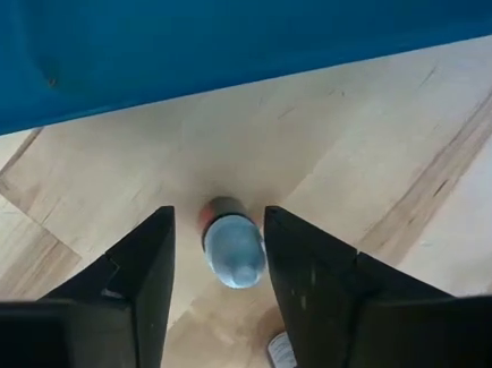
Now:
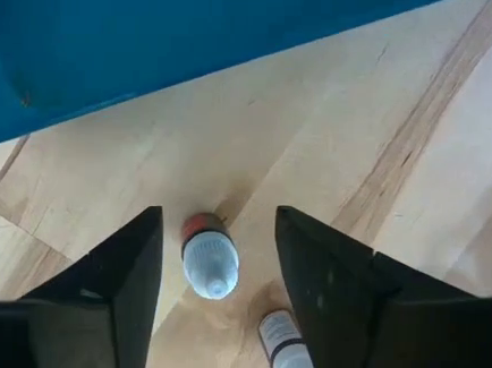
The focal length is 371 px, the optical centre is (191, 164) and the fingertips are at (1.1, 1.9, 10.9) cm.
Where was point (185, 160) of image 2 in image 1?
[209, 164]
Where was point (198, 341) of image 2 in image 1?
[205, 352]
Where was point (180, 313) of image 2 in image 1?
[188, 323]
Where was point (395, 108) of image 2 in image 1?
[435, 133]
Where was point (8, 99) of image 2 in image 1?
[31, 80]
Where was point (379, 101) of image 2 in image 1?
[419, 125]
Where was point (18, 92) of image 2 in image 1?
[44, 76]
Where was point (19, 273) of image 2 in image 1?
[23, 263]
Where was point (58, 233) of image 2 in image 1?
[68, 226]
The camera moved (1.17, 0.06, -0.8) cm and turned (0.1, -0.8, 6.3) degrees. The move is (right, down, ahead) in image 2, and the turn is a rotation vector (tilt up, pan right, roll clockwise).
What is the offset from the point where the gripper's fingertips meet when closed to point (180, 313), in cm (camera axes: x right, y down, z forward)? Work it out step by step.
In image 1: (188, 323)
Lens distortion: small
With the camera's turn undone = (188, 323) rotated by (-0.1, 0.8, -6.3) degrees = (211, 323)
Disparity in x = 211 - 180 = 31 px
Pixels from centre = 211 - 191 = 20 px
Depth = (focal length * move right - pixels from centre * move ahead) / disparity = (371 * 1.17 - 20 * (-0.8)) / 31 = (434.07 - (-16)) / 31 = 450.07 / 31 = 14.5 cm
Right of the camera = (x - centre x) * depth / focal length = (180 - 191) * 14.5 / 371 = -0.4 cm
Down from the camera = (y - centre y) * depth / focal length = (313 - 164) * 14.5 / 371 = 5.8 cm
From the fingertips = (right, down, depth) - fingertips = (-0.4, 5.8, 14.5) - (1.1, 1.9, 10.9) = (-1.5, 3.9, 3.6) cm
If I closed now, would that point be between the fingertips? no
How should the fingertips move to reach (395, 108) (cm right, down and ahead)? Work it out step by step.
In image 1: (435, 133)
Lens distortion: small
With the camera's turn undone = (435, 133) rotated by (-0.1, 0.8, -6.3) degrees = (438, 106)
Disparity in x = 438 - 395 = 43 px
Pixels from centre = 438 - 191 = 247 px
Depth = (focal length * move right - pixels from centre * move ahead) / disparity = (371 * 1.17 - 247 * (-0.8)) / 43 = (434.07 - (-197.6)) / 43 = 631.67 / 43 = 14.7 cm
Right of the camera = (x - centre x) * depth / focal length = (395 - 191) * 14.7 / 371 = 8.1 cm
Down from the camera = (y - centre y) * depth / focal length = (108 - 164) * 14.7 / 371 = -2.2 cm
From the fingertips = (right, down, depth) - fingertips = (8.1, -2.2, 14.7) - (1.1, 1.9, 10.9) = (7.0, -4.1, 3.8) cm
If I closed now, would that point be between the fingertips? no
